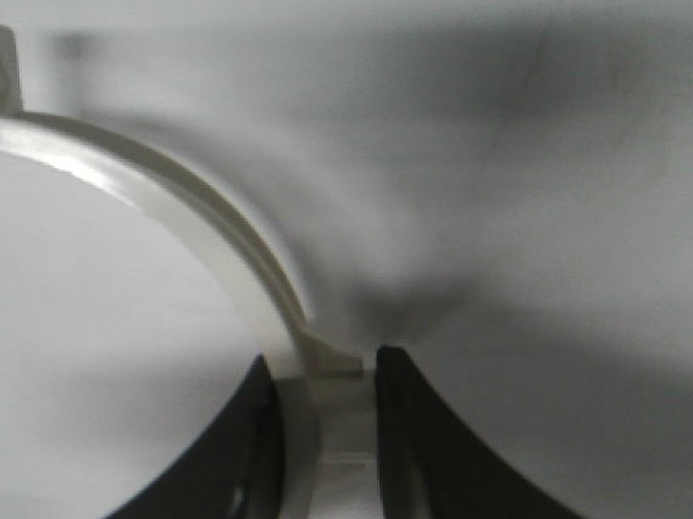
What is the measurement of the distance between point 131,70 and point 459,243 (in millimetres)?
79

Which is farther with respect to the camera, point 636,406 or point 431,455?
point 636,406

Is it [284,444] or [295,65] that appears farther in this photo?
[295,65]

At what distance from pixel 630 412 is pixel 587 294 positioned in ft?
0.097

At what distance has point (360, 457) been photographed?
3.64 inches

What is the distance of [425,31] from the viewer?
0.402 feet

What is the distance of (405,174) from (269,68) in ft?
0.120

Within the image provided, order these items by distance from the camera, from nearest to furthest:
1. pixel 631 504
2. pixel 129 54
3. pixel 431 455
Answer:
pixel 431 455 → pixel 129 54 → pixel 631 504

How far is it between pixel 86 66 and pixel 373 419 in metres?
0.094

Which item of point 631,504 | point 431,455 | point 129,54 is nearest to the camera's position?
point 431,455

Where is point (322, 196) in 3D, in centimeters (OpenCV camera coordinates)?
(-0.5, -1.4, 13.0)

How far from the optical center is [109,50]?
0.405ft

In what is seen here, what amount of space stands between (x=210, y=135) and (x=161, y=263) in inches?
1.21

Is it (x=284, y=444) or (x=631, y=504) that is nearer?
(x=284, y=444)

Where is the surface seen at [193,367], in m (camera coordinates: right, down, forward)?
(-0.035, 0.025, 0.138)

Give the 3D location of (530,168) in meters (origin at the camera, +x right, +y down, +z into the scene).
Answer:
(0.039, -0.019, 0.128)

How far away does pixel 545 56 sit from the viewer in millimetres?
123

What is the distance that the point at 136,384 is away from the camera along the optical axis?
0.140m

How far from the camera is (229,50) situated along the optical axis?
0.123 metres

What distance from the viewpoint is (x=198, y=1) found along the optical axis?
121 millimetres

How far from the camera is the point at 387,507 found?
6.8 centimetres

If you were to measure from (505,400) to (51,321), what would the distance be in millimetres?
105

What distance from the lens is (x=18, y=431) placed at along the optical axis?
0.143 metres
